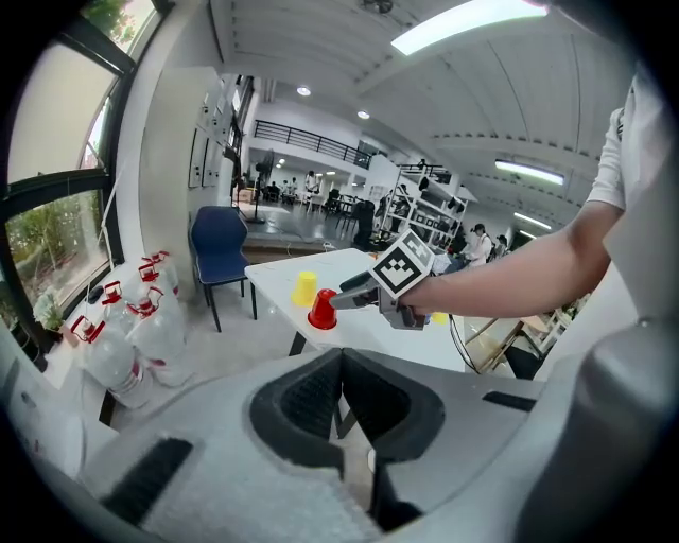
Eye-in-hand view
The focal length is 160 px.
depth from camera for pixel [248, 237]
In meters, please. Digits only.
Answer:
2.27
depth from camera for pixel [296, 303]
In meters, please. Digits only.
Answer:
0.42
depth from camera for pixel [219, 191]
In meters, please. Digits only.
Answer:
1.48
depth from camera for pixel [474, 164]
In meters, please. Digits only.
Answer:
2.66
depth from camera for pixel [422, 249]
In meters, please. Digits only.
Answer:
0.23
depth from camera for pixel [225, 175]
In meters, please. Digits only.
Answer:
1.58
